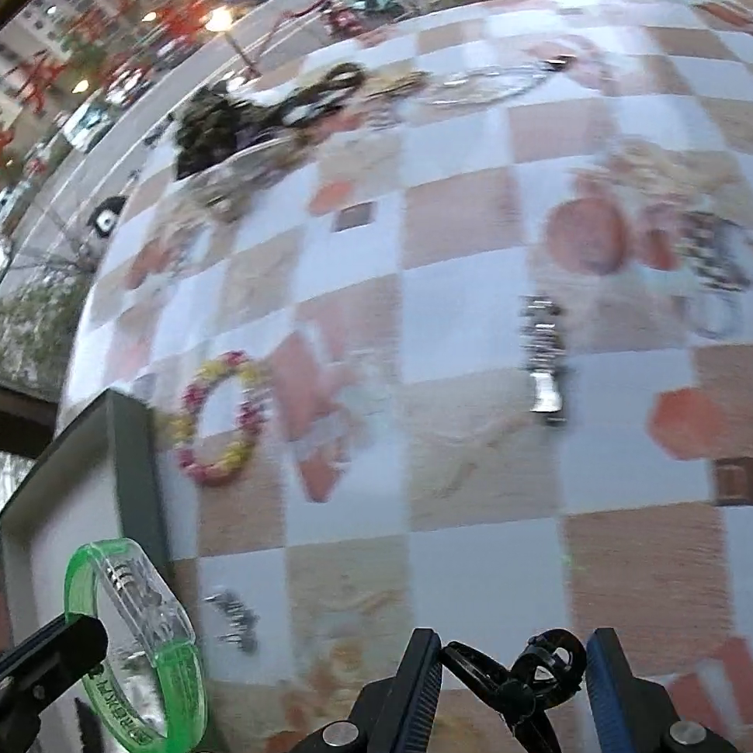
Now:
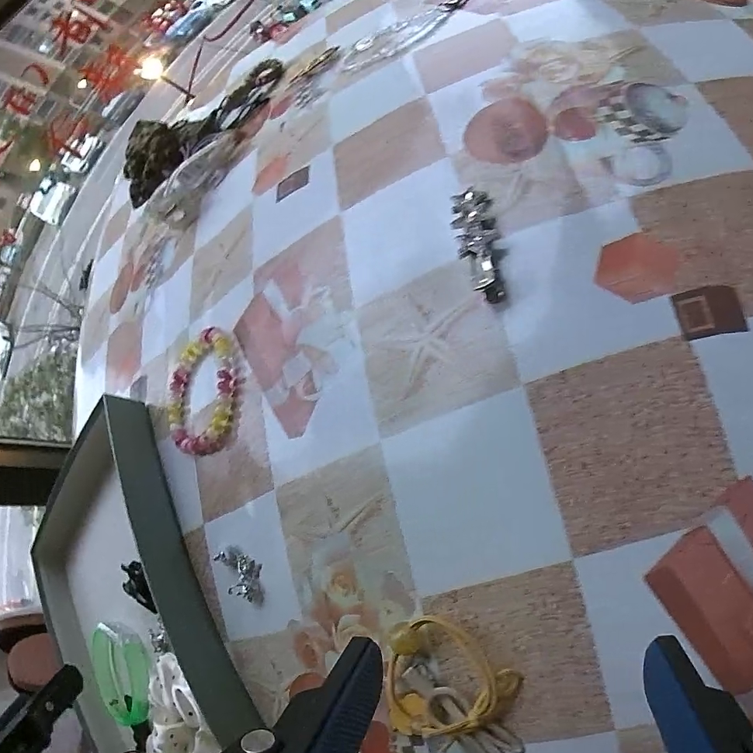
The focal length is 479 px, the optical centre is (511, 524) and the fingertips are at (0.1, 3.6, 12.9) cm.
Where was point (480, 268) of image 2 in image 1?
[540, 388]
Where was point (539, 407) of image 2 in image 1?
[570, 541]
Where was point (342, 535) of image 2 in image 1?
[353, 613]
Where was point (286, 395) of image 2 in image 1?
[311, 453]
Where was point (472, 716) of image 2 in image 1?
out of view
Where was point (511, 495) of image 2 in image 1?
[530, 617]
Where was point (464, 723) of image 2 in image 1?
out of view
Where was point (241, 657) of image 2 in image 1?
[220, 699]
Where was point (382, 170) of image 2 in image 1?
[452, 237]
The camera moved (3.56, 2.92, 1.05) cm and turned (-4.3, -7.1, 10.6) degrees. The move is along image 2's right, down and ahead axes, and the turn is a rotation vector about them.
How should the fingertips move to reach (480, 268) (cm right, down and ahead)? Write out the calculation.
In image 1: (540, 388)
Lens distortion: noticeable, but triangulation still works here
With the camera's turn undone = (540, 388) rotated by (4.3, 7.1, -10.6) degrees = (571, 338)
Disparity in x = 571 - 480 = 91 px
Pixels from centre = 571 - 511 = 60 px
Depth = (focal length · move right - pixels from centre · move ahead) / disparity = (479 · 3.56 - 60 · 1.05) / 91 = (1705.24 - 63) / 91 = 1642.24 / 91 = 18.0 cm
Right of the camera ≈ -1.3 cm
Down from the camera ≈ -10.7 cm
From the fingertips = (right, down, depth) - fingertips = (-1.3, -10.7, 18.0) - (0.1, 3.6, 12.9) = (-1.4, -14.3, 5.1) cm
Between the fingers? no
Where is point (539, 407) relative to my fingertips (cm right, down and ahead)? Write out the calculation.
In image 1: (570, 541)
Lens distortion: small
With the camera's turn undone = (570, 541) rotated by (4.3, 7.1, -10.6) degrees = (630, 488)
Disparity in x = 630 - 539 = 91 px
Pixels from centre = 630 - 511 = 119 px
Depth = (focal length · move right - pixels from centre · move ahead) / disparity = (479 · 3.56 - 119 · 1.05) / 91 = (1705.24 - 124.95) / 91 = 1580.29 / 91 = 17.4 cm
Right of the camera = (x - centre x) · depth / focal length = (539 - 511) · 17.4 / 479 = 1.0 cm
Down from the camera = (y - centre y) · depth / focal length = (407 - 524) · 17.4 / 479 = -4.3 cm
From the fingertips = (right, down, depth) - fingertips = (1.0, -4.3, 17.4) - (0.1, 3.6, 12.9) = (0.9, -7.9, 4.5) cm
Between the fingers? no
